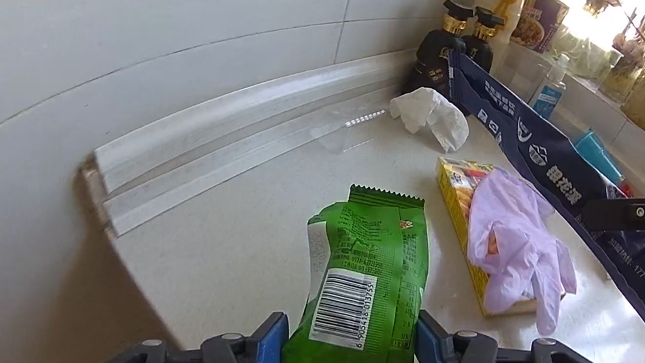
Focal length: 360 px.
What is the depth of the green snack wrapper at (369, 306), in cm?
13.6
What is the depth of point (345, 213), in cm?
16.2
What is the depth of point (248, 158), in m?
0.306
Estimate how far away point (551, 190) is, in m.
0.198
